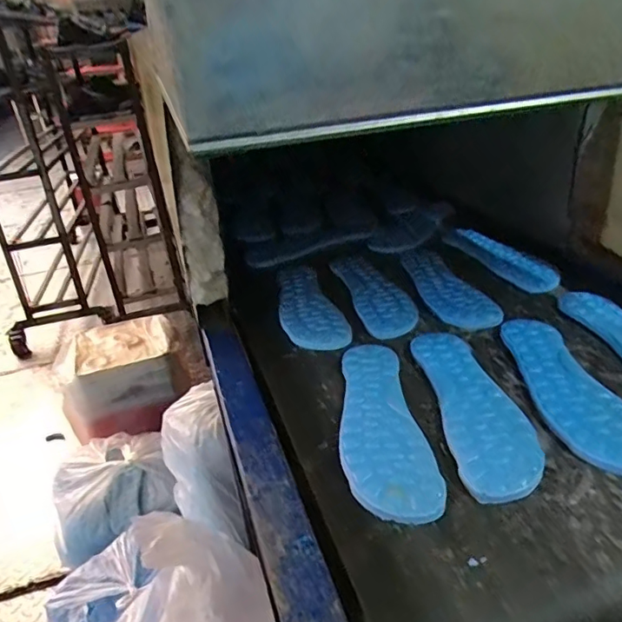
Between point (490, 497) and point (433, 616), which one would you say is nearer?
point (433, 616)

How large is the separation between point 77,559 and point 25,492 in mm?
460

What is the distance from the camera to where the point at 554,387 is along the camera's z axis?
1.763ft

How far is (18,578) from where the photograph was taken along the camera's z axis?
119.3 centimetres

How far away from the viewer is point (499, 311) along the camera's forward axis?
2.258 ft

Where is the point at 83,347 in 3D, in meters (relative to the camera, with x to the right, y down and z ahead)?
(-0.596, 0.097, 1.391)

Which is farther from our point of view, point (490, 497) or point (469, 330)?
point (469, 330)

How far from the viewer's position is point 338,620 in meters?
0.352

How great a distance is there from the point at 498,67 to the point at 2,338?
2.201 metres

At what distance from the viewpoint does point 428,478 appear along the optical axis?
1.464ft

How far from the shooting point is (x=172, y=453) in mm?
1012

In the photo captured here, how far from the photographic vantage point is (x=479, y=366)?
58.8 cm

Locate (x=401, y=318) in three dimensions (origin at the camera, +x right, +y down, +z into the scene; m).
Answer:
(0.118, 0.010, 0.692)

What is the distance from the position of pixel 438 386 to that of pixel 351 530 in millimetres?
196

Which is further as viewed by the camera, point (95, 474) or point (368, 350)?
point (95, 474)

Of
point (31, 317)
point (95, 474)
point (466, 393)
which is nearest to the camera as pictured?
point (466, 393)

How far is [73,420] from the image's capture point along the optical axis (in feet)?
4.419

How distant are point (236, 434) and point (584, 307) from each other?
1.500 feet

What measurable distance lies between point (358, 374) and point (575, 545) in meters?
0.261

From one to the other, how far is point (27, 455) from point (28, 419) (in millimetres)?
145

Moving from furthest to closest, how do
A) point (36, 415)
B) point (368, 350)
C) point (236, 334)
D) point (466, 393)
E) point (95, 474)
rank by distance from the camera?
point (36, 415) → point (95, 474) → point (236, 334) → point (368, 350) → point (466, 393)

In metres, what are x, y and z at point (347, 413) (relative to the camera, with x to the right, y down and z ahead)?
(0.036, 0.102, 0.532)

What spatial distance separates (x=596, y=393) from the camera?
525 millimetres
